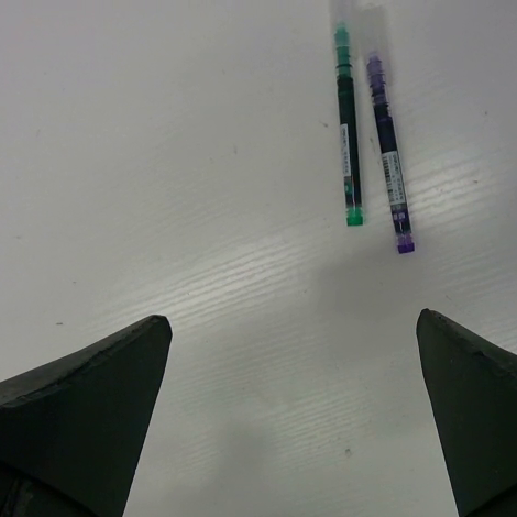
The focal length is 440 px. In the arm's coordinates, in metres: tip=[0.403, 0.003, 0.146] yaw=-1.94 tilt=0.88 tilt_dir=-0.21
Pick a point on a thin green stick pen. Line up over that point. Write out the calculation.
Thin green stick pen: pixel (353, 178)
Going straight down, the gripper lands at: (338, 297)
Gap right in the image ≈ 0.011 m
Gap up in the image ≈ 0.070 m
Image right, in the arm's axes = (cos(yaw), sin(yaw)) = (cos(-1.94), sin(-1.94)) = (-0.361, -0.933)
Image up, in the arm's axes = (-sin(yaw), cos(yaw)) = (0.933, -0.361)
Move = gap right × image right + gap up × image up = 0.011 × (-0.361, -0.933) + 0.070 × (0.933, -0.361) = (0.061, -0.036) m
Target = tip + move = (0.403, 0.003) + (0.061, -0.036) = (0.464, -0.033) m
Length of the move = √(0.061² + (-0.036)²) = 0.071 m
Lined up already (within 0.02 m)? 0.071 ≥ 0.02, so no
